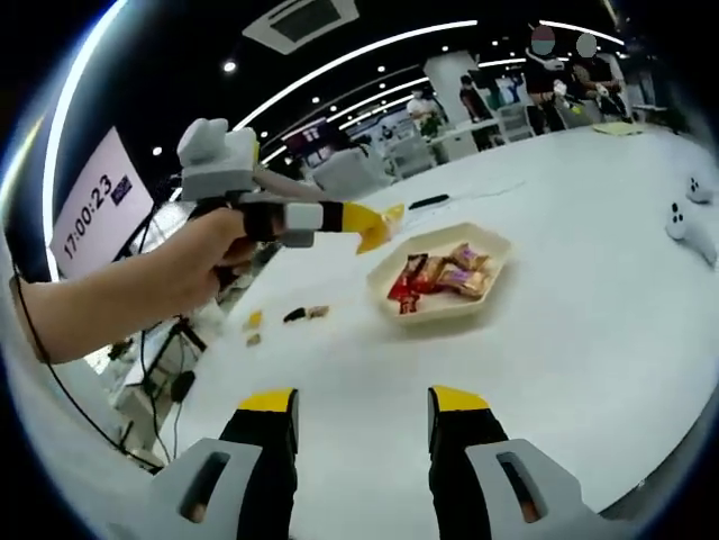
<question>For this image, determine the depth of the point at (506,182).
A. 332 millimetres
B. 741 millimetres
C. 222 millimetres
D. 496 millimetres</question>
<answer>D. 496 millimetres</answer>
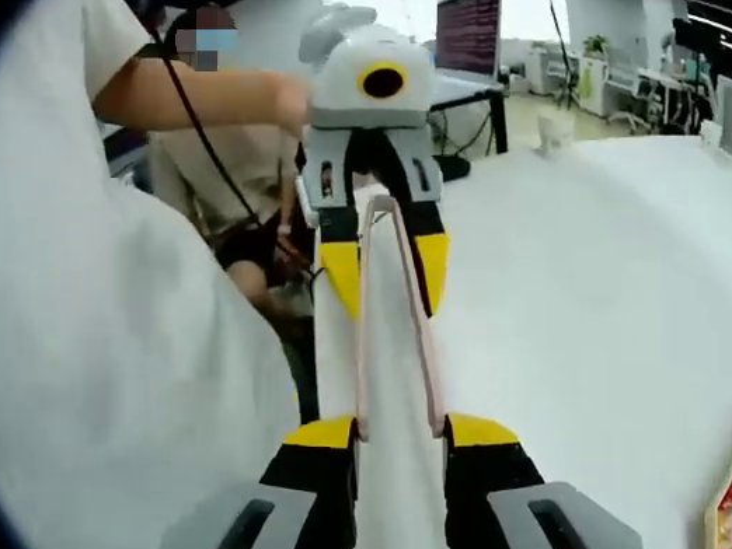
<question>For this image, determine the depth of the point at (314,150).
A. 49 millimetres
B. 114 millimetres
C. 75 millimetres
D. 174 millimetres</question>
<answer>D. 174 millimetres</answer>
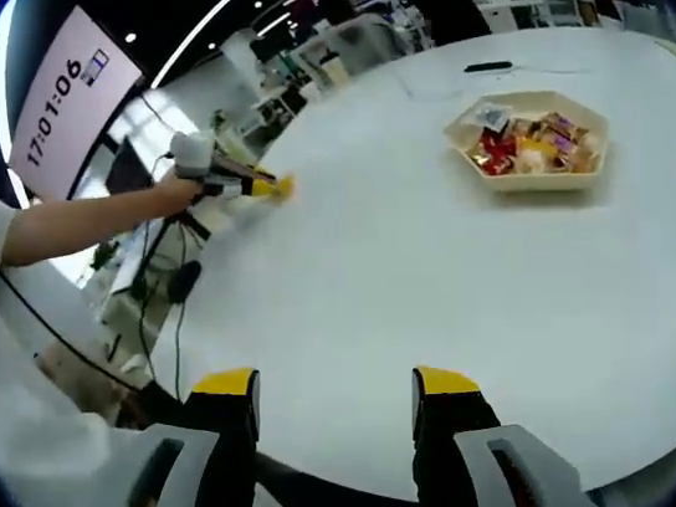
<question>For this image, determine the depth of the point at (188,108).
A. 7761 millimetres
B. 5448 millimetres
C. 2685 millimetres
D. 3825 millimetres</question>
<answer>D. 3825 millimetres</answer>
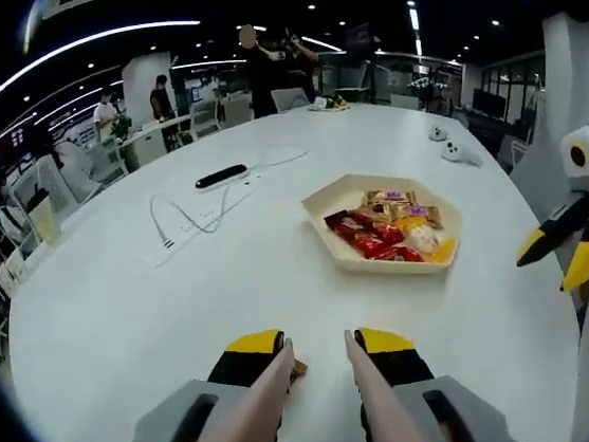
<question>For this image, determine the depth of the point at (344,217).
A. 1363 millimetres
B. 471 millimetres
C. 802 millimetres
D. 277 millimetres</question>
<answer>D. 277 millimetres</answer>
